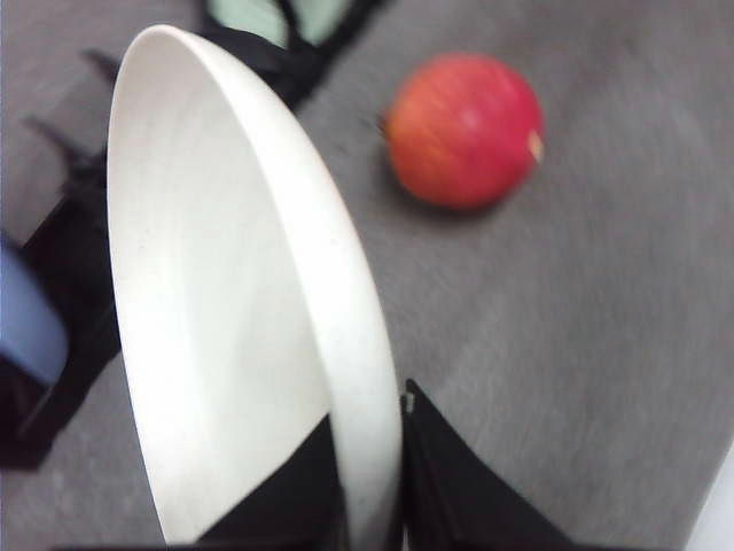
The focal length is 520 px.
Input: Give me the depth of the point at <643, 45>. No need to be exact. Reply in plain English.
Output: Roughly 31 cm.
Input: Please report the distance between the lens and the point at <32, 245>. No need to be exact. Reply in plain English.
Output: Maybe 37 cm.
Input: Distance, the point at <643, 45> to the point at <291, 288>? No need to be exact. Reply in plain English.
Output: Looks like 27 cm.
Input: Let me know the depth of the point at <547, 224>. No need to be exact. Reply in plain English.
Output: It's about 29 cm away.
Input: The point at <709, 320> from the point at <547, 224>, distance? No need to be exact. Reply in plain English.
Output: Somewhere around 9 cm.
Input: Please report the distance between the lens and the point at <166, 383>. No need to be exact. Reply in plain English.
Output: 24 cm.
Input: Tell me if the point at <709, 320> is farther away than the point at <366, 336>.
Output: Yes.
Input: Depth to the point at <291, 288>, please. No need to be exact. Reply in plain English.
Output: 17 cm from the camera.
